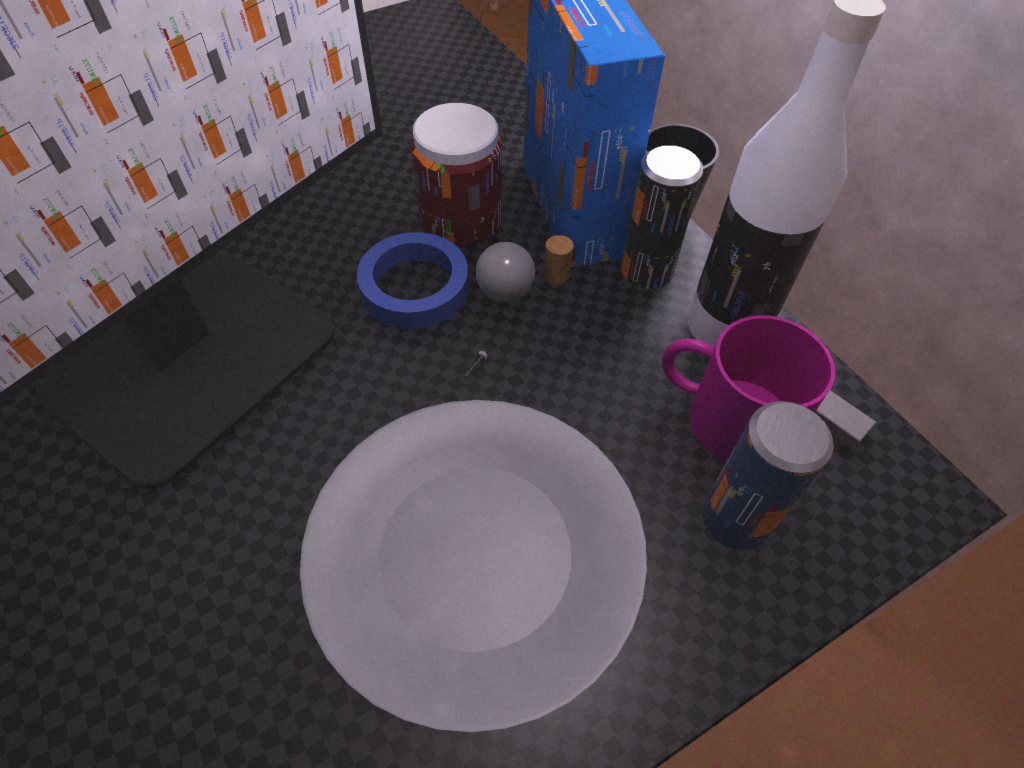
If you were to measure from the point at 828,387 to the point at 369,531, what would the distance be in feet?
1.187

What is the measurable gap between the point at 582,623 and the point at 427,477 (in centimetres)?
16.7

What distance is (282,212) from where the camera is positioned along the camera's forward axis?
751 mm

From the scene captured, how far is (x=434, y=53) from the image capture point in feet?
3.068

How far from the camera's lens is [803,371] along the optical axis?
571 millimetres

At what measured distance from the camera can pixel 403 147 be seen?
818 millimetres

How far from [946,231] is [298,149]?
73.5 centimetres

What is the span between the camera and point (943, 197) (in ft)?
2.669

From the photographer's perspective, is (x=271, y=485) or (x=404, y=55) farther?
(x=404, y=55)

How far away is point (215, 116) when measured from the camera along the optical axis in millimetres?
521

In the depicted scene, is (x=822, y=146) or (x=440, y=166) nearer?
(x=822, y=146)

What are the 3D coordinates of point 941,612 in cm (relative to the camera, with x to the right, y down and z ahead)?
(80.4, 42.8, 130.7)

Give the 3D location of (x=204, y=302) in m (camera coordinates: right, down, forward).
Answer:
(-0.292, -0.077, 0.663)

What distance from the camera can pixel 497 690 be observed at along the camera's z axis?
1.523 feet

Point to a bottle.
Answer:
(785, 183)

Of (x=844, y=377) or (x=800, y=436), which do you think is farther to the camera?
(x=844, y=377)

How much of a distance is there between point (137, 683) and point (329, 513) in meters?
0.167

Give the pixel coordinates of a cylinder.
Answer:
(558,259)

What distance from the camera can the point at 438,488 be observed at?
0.560 metres
